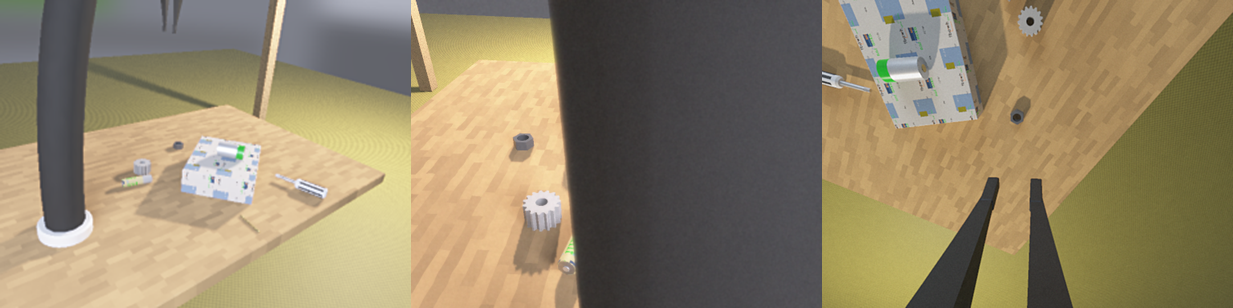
Which is closer to the camera if you compare the screwdriver at pixel 840,82 and the battery at pixel 902,69?
The battery is nearer.
In this image, is the spot at 1182,79 over 200 cm away from the camera? (Y/N)
N
Guess how far the gear at pixel 1030,15 is from the lens. [centimeters]
Its depth is about 30.9 cm.
Any idea how far the nut at pixel 1014,120 is from the box at pixel 927,40 in centimeters?
Straight line: 19.2 cm.
Depth estimate for the nut at pixel 1014,120, please. [centimeters]
Approximately 40.3 cm.
How far away does the spot at 1164,144 sit from the point where this was shot in centimeters?
Maybe 122.8 cm.
I want to know how far the gear at pixel 1030,15 is from the battery at pixel 902,69. [centimeters]
Straight line: 20.8 cm.
